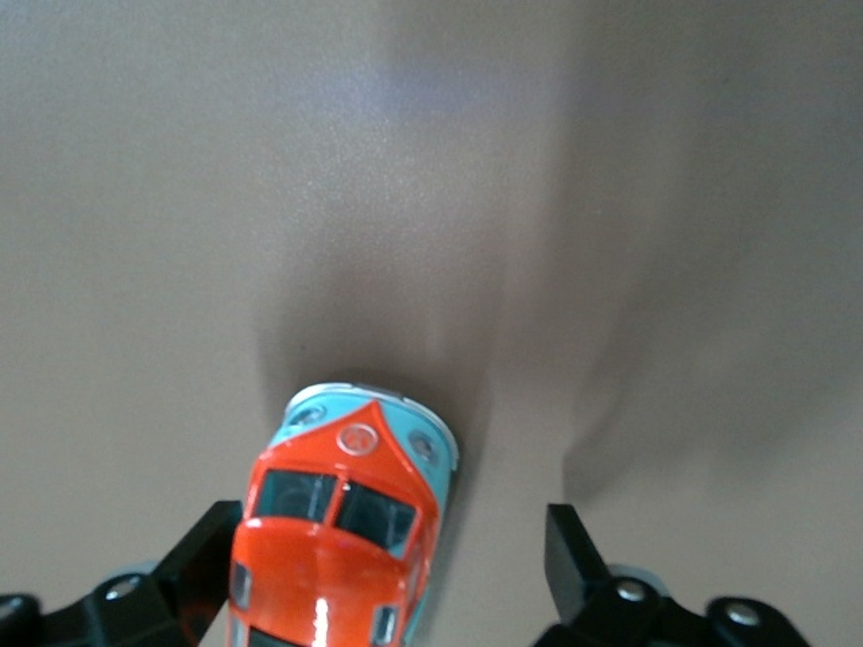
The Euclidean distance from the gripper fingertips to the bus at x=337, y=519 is 53 mm.
